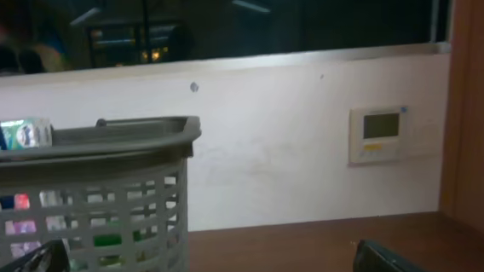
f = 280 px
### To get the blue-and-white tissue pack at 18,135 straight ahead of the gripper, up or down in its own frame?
down

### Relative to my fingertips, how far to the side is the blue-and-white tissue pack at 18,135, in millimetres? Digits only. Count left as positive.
301

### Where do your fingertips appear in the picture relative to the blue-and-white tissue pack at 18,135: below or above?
below

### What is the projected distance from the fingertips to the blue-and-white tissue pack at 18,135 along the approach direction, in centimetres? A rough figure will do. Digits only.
32

